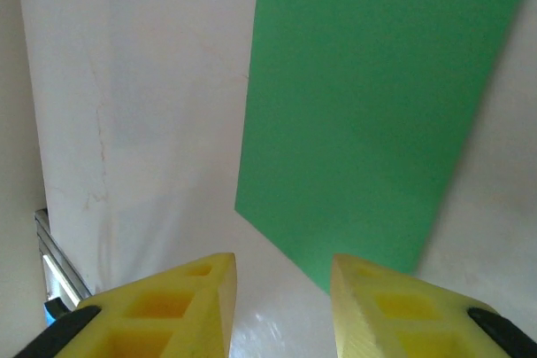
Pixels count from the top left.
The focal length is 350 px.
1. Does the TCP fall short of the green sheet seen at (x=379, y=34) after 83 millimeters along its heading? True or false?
False
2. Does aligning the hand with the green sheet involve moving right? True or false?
True
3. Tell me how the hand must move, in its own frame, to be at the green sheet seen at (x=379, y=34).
33 millimeters right, 53 millimeters up, 56 millimeters forward
